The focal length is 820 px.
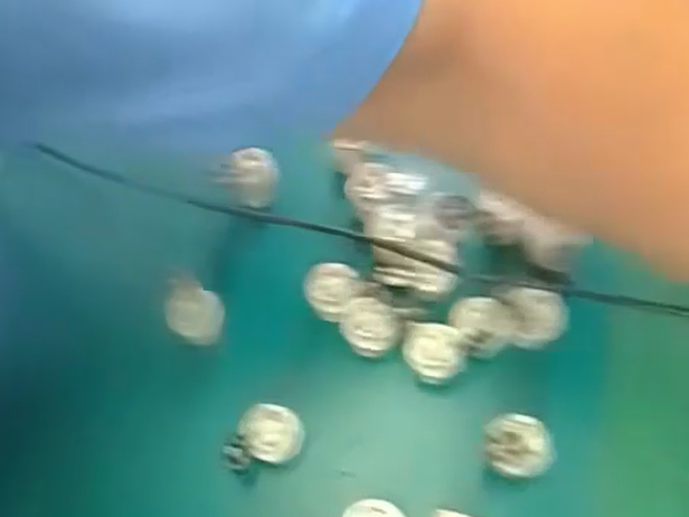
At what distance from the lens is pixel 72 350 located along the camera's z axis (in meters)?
0.399

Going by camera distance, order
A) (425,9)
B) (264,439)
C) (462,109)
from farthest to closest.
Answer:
1. (264,439)
2. (462,109)
3. (425,9)

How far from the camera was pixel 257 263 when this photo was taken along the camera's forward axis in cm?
39.2

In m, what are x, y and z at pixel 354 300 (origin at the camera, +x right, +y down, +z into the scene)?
(0.004, 0.017, 0.344)

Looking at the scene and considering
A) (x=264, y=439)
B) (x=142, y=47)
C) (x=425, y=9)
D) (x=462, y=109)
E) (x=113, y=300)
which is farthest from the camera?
(x=113, y=300)

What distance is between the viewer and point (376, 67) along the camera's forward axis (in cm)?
21.8

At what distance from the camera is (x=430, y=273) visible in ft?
1.124

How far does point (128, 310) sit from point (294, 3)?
9.51 inches

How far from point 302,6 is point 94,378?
26.8 centimetres

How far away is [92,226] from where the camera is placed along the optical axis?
37.6cm

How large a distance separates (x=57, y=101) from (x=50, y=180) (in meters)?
0.170

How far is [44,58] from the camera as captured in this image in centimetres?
18.9

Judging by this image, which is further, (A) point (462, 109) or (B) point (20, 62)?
(A) point (462, 109)

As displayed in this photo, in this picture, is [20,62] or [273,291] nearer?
[20,62]

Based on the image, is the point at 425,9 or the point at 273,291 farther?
the point at 273,291

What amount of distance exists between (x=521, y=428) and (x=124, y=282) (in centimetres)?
19.4

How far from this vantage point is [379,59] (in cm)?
21.6

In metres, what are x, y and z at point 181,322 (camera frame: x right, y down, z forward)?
(-0.069, 0.027, 0.346)

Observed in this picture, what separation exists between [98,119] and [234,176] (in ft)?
0.472

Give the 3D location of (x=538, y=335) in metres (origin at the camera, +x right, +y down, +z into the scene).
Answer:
(0.078, 0.030, 0.339)

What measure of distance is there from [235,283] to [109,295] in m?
0.062

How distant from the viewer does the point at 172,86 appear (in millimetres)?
206

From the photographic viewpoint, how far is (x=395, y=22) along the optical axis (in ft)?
0.685
